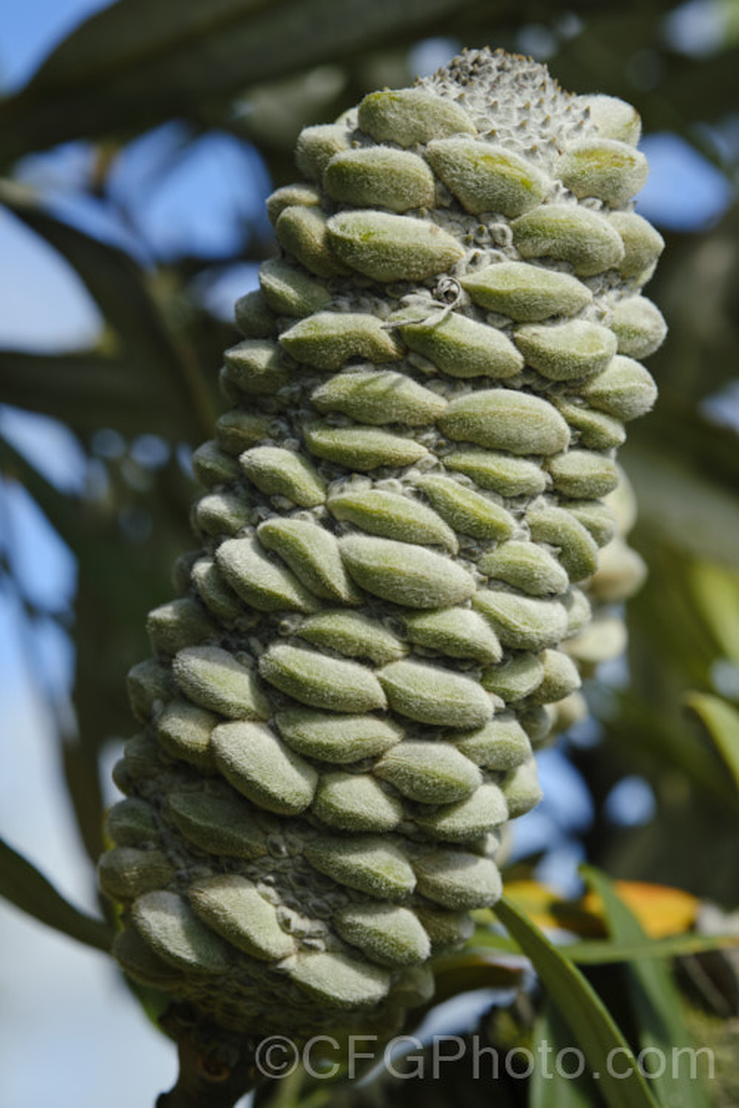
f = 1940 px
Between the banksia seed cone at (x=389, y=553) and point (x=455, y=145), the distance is 5.6 centimetres.
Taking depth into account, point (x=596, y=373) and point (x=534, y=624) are 3.5 centimetres apart.
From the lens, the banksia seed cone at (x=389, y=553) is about 25.7 centimetres away.
